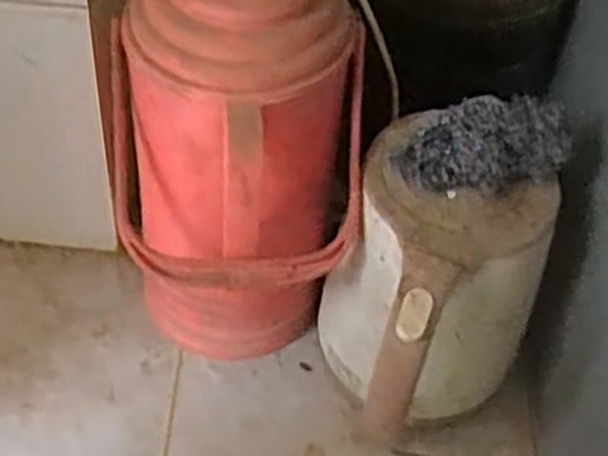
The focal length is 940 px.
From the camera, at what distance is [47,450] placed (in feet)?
2.481

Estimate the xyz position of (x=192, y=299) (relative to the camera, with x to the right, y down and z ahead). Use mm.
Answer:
(-92, 59, 776)

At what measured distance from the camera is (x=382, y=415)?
2.151ft

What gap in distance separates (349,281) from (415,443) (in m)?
0.170

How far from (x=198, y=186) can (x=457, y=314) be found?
0.679 feet

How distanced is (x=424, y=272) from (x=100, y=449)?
0.322m

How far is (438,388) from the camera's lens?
0.737 meters

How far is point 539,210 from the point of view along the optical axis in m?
0.658

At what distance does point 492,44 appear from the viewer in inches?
30.66

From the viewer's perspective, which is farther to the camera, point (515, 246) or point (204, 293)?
point (204, 293)

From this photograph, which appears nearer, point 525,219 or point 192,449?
point 525,219

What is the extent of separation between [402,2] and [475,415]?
35.3 centimetres

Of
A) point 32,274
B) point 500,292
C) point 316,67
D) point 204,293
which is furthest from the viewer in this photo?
point 32,274

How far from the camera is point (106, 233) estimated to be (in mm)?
882

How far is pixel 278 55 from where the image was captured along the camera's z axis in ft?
1.937

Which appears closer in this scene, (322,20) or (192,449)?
(322,20)

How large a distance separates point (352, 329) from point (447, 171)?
164 mm

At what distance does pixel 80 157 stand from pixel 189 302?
0.523 ft

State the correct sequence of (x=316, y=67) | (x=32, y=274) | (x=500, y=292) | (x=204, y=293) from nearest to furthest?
(x=316, y=67)
(x=500, y=292)
(x=204, y=293)
(x=32, y=274)

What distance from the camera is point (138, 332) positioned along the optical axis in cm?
82.9

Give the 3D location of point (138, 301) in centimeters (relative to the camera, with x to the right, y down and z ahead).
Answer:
(-15.1, 6.7, 85.3)

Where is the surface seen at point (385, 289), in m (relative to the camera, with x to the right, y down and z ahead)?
(0.059, 0.044, 0.676)

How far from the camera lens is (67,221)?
871 millimetres
